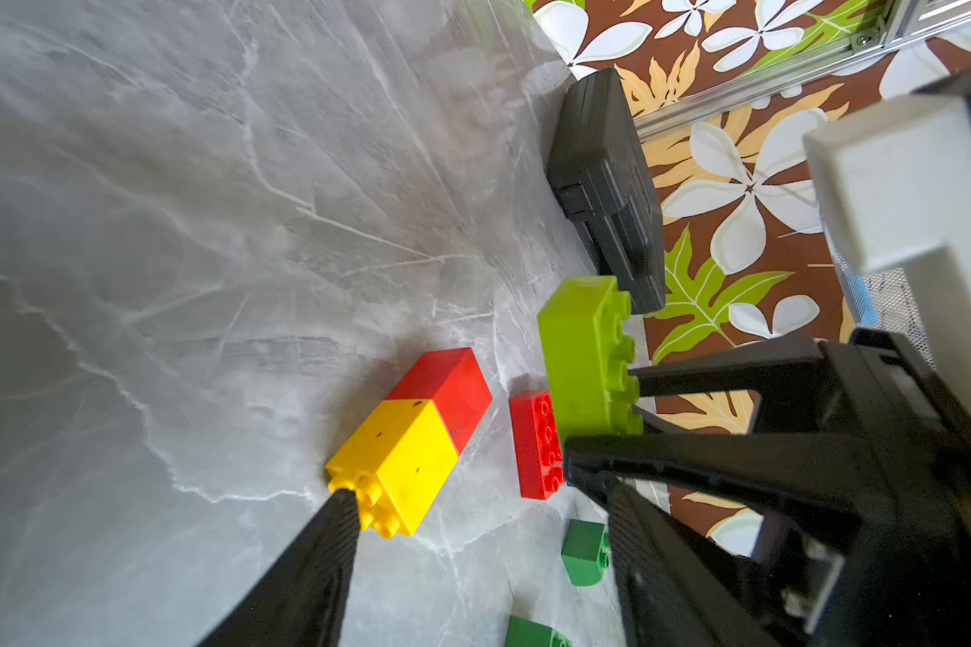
how far to strafe and how far to raise or lower to aim at the lime-green long brick @ (588, 351)
(in cm) A rough figure will do. Say it as you would aloud.
right: three centimetres; up: one centimetre

how far is the yellow brick @ (396, 461) off the gripper centerline, left or right? (in cm) A rough figure will do. Say it as you would aloud.
left: three centimetres

What is the depth value of the lime-green long brick @ (588, 351)? (in cm) A rough figure will do. Say it as you would aloud.
thirteen centimetres

Depth reading at the yellow brick @ (396, 461)? (in cm) A rough figure will do. Say it as you would aloud.
sixteen centimetres

